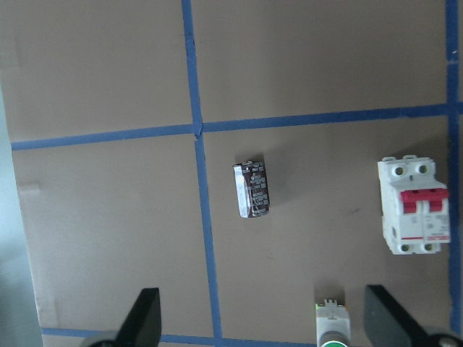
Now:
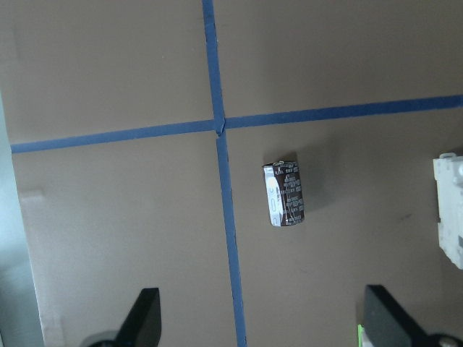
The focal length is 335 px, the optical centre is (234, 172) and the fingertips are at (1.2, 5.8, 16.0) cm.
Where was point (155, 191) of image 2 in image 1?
[140, 187]
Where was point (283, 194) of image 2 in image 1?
[249, 189]
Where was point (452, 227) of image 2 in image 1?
[389, 219]
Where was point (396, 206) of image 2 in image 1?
[347, 201]
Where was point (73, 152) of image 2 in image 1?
[68, 150]
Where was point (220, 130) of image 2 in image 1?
[198, 133]
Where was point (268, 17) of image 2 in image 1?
[240, 37]
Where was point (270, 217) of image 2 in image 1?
[239, 210]
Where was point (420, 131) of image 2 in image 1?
[367, 138]
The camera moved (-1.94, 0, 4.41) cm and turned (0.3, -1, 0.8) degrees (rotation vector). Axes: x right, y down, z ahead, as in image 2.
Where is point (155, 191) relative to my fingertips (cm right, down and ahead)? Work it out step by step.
Same point in image 1: (140, 187)
Lens distortion: small
Without the rotation = (140, 187) rotated by (-0.3, 1, -0.8) degrees = (146, 190)
Shift in x = 146 − 155 = -9 px, too small to triangulate
Estimated depth ≈ 33.1 cm
Right of the camera = (x − centre x) × depth ÷ focal length = (155 − 234) × 33.1 ÷ 335 = -7.8 cm
Down from the camera = (y − centre y) × depth ÷ focal length = (191 − 172) × 33.1 ÷ 335 = 1.9 cm
Offset = (right, down, depth) − fingertips = (-7.8, 1.9, 33.1) − (1.2, 5.8, 16.0) = (-9.0, -3.9, 17.1) cm
If I closed now, would that point be between the fingertips? no
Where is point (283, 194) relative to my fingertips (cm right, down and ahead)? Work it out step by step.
Same point in image 1: (249, 189)
Lens distortion: small
Without the rotation = (249, 189) rotated by (-0.3, 1, -0.8) degrees = (255, 191)
Shift in x = 255 − 283 = -28 px
Pixels from centre = 255 − 234 = 21 px
Depth = (focal length × move right − pixels from centre × move ahead) ÷ shift = (335 × (-1.94) − 21 × 4.41) ÷ (-28) = (-649.9 − 92.61) ÷ (-28) = -742.51 ÷ (-28) = 26.5 cm
Right of the camera = (x − centre x) × depth ÷ focal length = (283 − 234) × 26.5 ÷ 335 = 3.9 cm
Down from the camera = (y − centre y) × depth ÷ focal length = (194 − 172) × 26.5 ÷ 335 = 1.7 cm
Offset = (right, down, depth) − fingertips = (3.9, 1.7, 26.5) − (1.2, 5.8, 16.0) = (2.7, -4.1, 10.5) cm
If I closed now, would that point be between the fingertips? no
